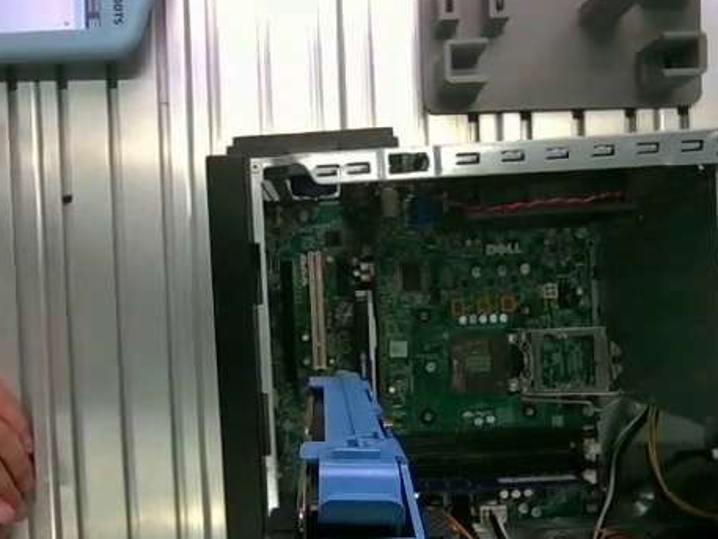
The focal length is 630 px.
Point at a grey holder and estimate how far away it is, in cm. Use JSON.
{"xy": [553, 11], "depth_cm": 46.5}
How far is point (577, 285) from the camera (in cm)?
45.9
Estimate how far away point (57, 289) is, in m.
0.490
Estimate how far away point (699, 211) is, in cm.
33.0
